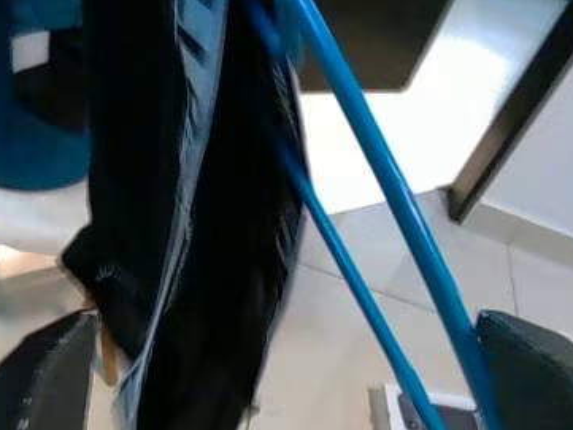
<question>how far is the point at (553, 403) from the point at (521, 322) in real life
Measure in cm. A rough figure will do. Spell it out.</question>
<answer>two centimetres</answer>
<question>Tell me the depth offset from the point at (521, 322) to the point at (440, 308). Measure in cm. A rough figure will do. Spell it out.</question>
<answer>two centimetres</answer>
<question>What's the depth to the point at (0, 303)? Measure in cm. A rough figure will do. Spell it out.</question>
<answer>one hundred ten centimetres</answer>
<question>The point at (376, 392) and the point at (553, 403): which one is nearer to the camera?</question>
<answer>the point at (553, 403)</answer>
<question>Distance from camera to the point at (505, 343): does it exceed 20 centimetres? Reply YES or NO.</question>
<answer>NO</answer>
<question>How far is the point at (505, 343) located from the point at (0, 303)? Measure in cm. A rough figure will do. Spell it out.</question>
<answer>one hundred fifteen centimetres</answer>
